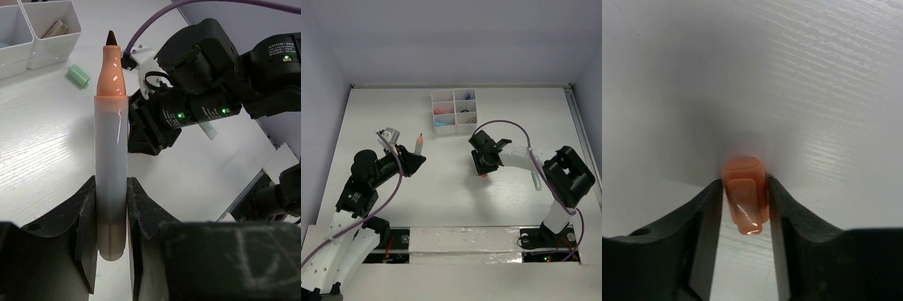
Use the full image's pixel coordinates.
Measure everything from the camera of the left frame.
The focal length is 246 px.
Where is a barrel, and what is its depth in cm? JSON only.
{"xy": [111, 144], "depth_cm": 10.3}
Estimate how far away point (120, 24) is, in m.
0.592
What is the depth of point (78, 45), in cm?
49.6
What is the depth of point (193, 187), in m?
0.497
